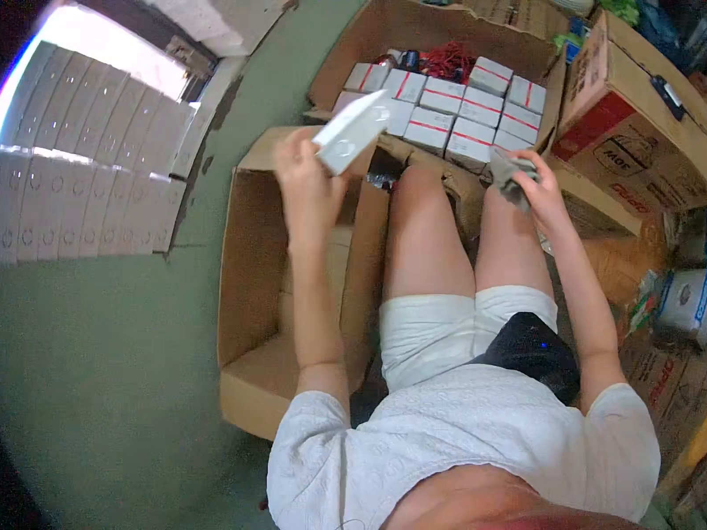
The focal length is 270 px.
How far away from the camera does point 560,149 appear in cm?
49.6

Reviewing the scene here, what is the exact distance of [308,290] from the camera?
13.62 inches

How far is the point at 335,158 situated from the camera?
320mm

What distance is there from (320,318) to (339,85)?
698 millimetres

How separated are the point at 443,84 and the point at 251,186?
0.626 m

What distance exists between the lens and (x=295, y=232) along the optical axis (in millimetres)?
336

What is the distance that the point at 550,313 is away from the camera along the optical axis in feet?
1.358

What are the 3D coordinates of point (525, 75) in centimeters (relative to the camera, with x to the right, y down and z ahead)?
(53.2, -62.7, 59.2)

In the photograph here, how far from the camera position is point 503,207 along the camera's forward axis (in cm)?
50.2

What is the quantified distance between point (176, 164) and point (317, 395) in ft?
1.426

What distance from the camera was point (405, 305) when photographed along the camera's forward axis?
0.501 metres

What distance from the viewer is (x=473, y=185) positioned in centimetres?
62.7

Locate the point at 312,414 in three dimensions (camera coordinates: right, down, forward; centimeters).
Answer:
(-5.0, 16.5, 26.9)

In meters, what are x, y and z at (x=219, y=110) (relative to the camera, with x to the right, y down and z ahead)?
(-0.267, -0.295, 0.420)

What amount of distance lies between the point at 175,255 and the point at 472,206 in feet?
2.225

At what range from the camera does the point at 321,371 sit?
36.3 centimetres

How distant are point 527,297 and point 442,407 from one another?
31.9 centimetres
